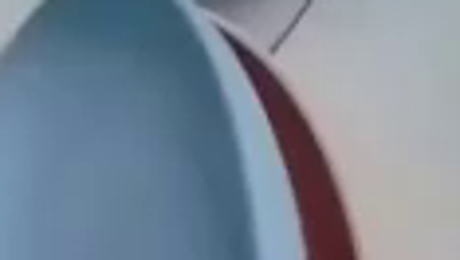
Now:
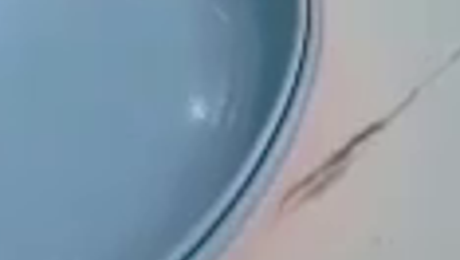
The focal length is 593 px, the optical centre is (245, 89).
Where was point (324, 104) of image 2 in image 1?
out of view
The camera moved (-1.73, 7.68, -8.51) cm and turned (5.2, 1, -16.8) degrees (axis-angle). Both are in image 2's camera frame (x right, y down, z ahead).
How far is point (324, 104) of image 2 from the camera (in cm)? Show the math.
Match in image 1: out of view, so can't triangulate
Depth ≈ 23.9 cm
